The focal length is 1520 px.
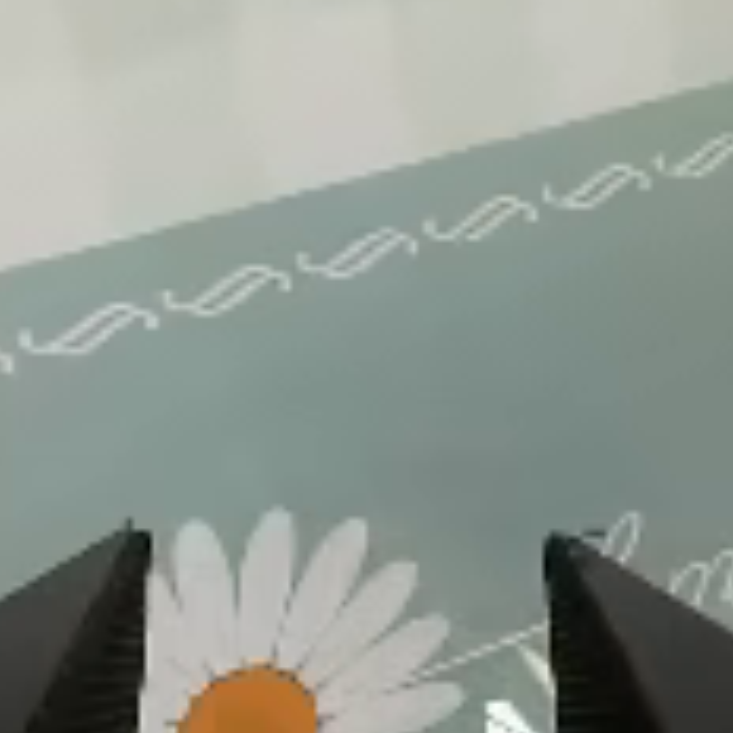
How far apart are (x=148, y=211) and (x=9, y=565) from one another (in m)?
0.087

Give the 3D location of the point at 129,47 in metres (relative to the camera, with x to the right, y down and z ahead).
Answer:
(-0.053, -0.071, 0.337)

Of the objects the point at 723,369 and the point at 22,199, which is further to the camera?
the point at 723,369

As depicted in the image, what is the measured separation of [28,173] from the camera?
0.333m

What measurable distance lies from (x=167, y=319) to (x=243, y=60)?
2.45 inches

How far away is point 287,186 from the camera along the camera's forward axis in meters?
0.357

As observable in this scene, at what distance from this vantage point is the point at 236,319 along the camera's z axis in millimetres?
358

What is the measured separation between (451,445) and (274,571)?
55 millimetres

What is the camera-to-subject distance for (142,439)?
0.354 m

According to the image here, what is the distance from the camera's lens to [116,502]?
0.354m

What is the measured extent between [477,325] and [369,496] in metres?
0.051

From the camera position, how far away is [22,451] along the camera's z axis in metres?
0.344

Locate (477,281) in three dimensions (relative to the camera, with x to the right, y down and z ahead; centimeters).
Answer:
(2.8, -2.1, 38.2)

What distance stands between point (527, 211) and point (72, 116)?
0.118 metres

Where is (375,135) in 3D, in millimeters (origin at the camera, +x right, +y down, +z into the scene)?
(2, -55, 364)

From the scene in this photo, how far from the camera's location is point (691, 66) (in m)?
0.397

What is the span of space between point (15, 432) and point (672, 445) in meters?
0.178

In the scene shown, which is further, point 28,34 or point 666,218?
point 666,218

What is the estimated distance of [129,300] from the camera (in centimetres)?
34.7

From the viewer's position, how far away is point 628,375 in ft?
1.329
